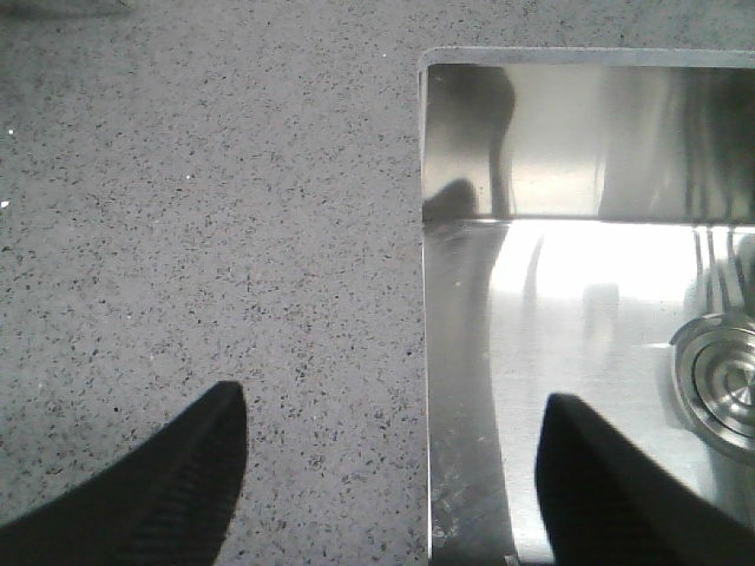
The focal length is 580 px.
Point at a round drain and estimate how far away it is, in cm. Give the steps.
Location: (714, 344)
Edge pixels: (713, 315), (713, 443)
Apparent size = 443 - 315 = 128 px
True size ≈ 11.6 cm
Distance = focal length · true size / apparent size = 580 · 11.6 / 128 = 52.6 cm
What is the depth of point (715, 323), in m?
0.53
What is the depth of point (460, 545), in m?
0.45
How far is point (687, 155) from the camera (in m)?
0.49
